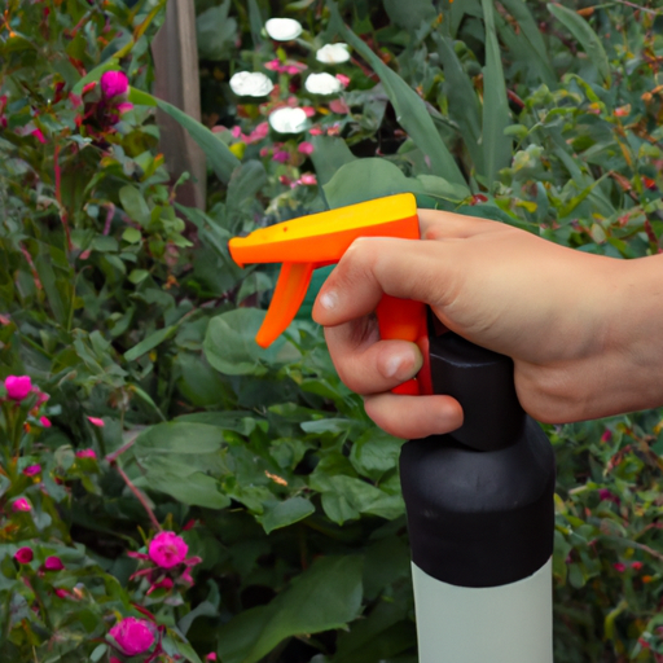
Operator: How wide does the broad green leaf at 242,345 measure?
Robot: about 6.2 centimeters
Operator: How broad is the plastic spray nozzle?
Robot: about 8.6 centimeters
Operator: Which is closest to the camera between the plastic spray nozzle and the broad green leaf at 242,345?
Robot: the plastic spray nozzle
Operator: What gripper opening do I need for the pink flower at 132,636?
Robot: about 2.4 centimeters
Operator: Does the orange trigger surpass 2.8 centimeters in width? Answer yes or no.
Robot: no
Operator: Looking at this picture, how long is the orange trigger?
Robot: about 4.2 centimeters
